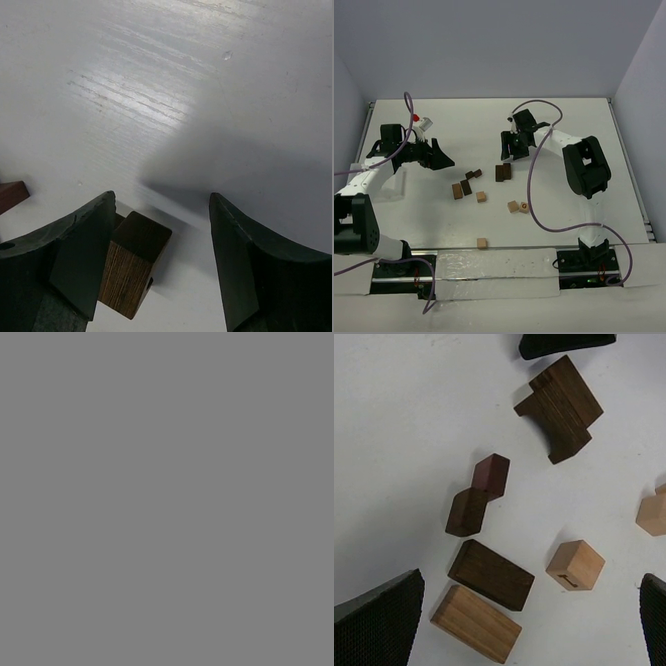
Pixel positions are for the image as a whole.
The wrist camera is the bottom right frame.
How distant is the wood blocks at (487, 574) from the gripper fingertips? Roughly 135 millimetres.
